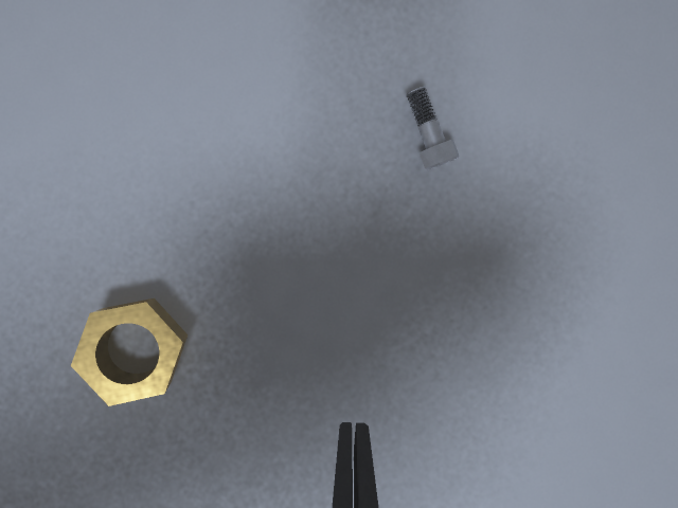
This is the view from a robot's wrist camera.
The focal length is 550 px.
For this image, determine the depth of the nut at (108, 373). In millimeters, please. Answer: Roughly 225 mm
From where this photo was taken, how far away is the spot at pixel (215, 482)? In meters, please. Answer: Roughly 0.25 m
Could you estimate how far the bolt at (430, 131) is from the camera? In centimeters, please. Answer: Roughly 25 cm
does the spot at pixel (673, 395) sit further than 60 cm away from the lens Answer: No
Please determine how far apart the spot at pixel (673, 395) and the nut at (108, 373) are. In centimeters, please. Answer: Roughly 28 cm
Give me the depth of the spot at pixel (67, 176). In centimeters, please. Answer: Roughly 24 cm
